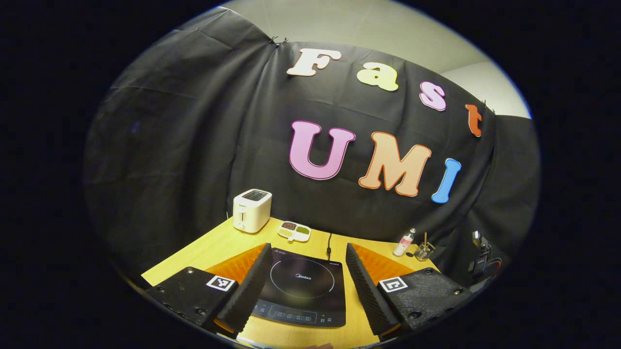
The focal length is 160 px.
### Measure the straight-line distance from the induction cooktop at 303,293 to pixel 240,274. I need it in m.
roughly 0.342 meters

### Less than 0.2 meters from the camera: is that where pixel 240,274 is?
yes

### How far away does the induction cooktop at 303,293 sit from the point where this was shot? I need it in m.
roughly 0.296 meters

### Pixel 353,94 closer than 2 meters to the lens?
yes

